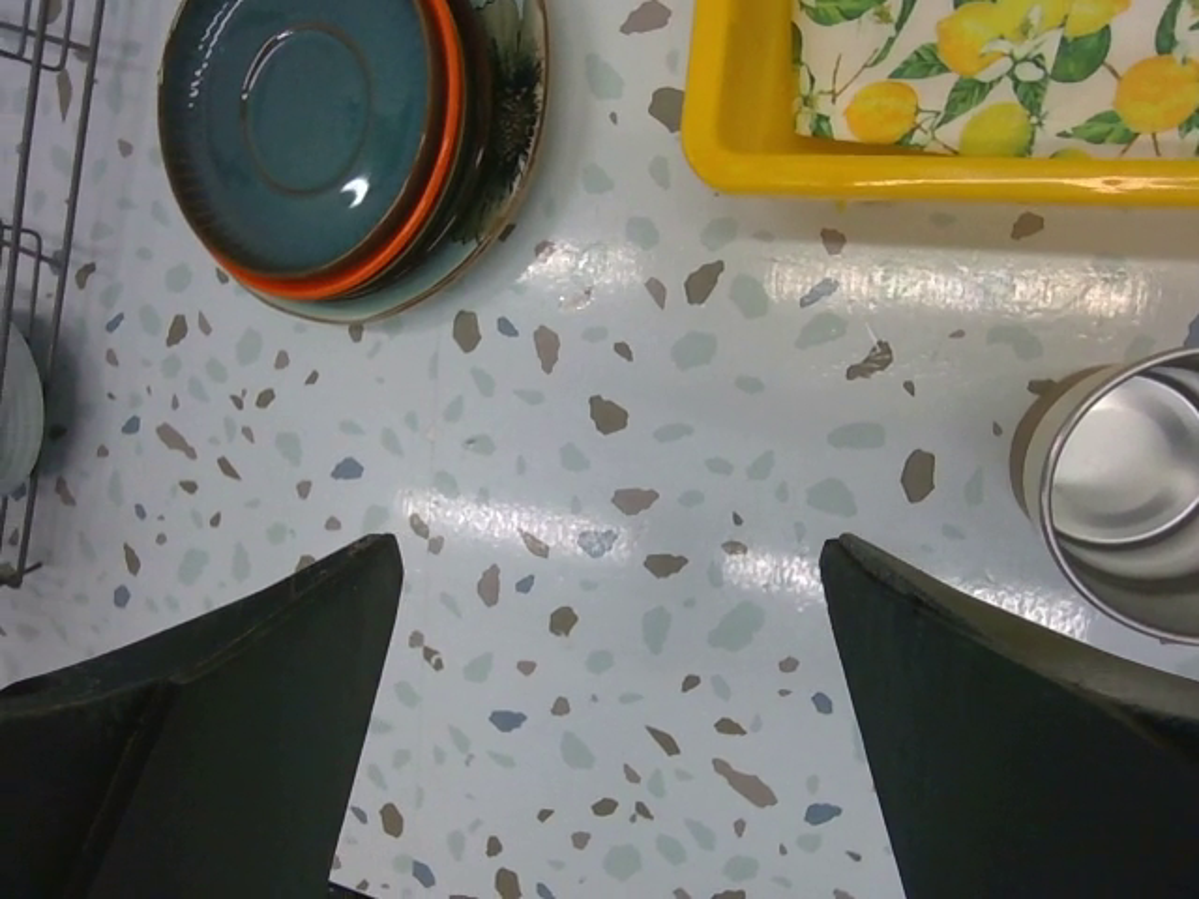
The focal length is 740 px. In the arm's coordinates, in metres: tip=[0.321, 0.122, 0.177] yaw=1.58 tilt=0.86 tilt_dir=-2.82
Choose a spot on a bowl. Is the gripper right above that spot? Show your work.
Bowl: pixel (302, 107)
Where the gripper would land: (744, 477)
Gap right in the picture ≈ -0.176 m
Gap up in the picture ≈ 0.154 m
Picture right, in the arm's axes = (cos(yaw), sin(yaw)) = (cos(1.58), sin(1.58)) = (-0.009, 1.000)
Picture up, in the arm's axes = (-sin(yaw), cos(yaw)) = (-1.000, -0.009)
Move = gap right × picture right + gap up × picture up = -0.176 × (-0.009, 1.000) + 0.154 × (-1.000, -0.009) = (-0.152, -0.177) m
Goal = tip + move = (0.321, 0.122) + (-0.152, -0.177) = (0.169, -0.055) m
Distance to move = √((-0.152)² + (-0.177)²) = 0.233 m
Lined up (within 0.02 m)? 0.233 ≥ 0.02, so no
